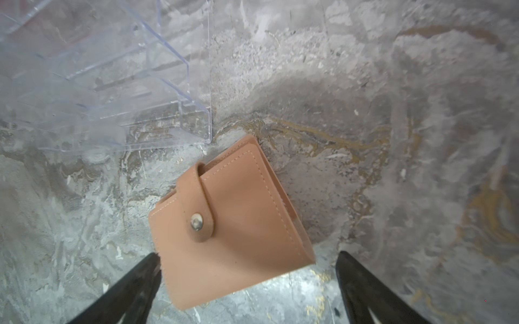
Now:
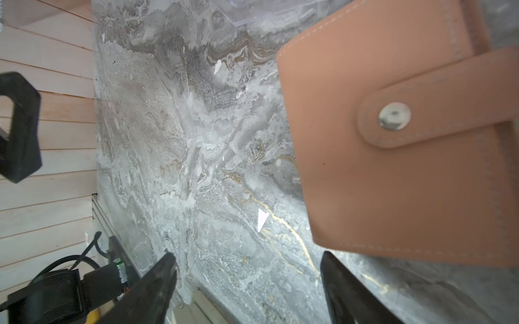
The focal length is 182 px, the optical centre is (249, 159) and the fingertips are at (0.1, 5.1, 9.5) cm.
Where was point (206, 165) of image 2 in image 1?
[69, 255]
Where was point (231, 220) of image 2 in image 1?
[89, 298]
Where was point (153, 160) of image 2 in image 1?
[27, 257]
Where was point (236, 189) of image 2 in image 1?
[89, 271]
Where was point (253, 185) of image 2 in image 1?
[98, 266]
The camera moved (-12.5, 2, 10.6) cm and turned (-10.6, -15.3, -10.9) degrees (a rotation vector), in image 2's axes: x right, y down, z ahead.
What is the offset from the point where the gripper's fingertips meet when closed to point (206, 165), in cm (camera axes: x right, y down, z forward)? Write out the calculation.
Same point in image 1: (69, 255)
Lens distortion: small
Corrected for the turn = (69, 255) rotated by (10.6, 15.3, 10.9) degrees = (145, 179)
Disparity in x = 145 - 206 = -61 px
Pixels from centre = 145 - 249 = -104 px
Depth = (focal length * move right - pixels from centre * move ahead) / disparity = (182 * (-12.5) - (-104) * 10.6) / (-61) = (-2275 - (-1102.4)) / (-61) = -1172.6 / (-61) = 19.2 cm
Right of the camera = (x - centre x) * depth / focal length = (206 - 249) * 19.2 / 182 = -4.5 cm
Down from the camera = (y - centre y) * depth / focal length = (165 - 159) * 19.2 / 182 = 0.6 cm
Offset = (right, down, depth) - fingertips = (-4.5, 0.6, 19.2) - (0.1, 5.1, 9.5) = (-4.6, -4.5, 9.7) cm
Between the fingers? no
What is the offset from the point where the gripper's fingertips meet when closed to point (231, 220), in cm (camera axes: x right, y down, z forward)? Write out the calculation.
Same point in image 1: (89, 298)
Lens distortion: small
Corrected for the turn = (89, 298) rotated by (10.6, 15.3, 10.9) degrees = (156, 214)
Disparity in x = 156 - 231 = -75 px
Pixels from centre = 156 - 249 = -93 px
Depth = (focal length * move right - pixels from centre * move ahead) / disparity = (182 * (-12.5) - (-93) * 10.6) / (-75) = (-2275 - (-985.8)) / (-75) = -1289.2 / (-75) = 17.2 cm
Right of the camera: about -1.6 cm
Down from the camera: about 5.4 cm
Offset = (right, down, depth) - fingertips = (-1.6, 5.4, 17.2) - (0.1, 5.1, 9.5) = (-1.7, 0.3, 7.7) cm
Between the fingers? no
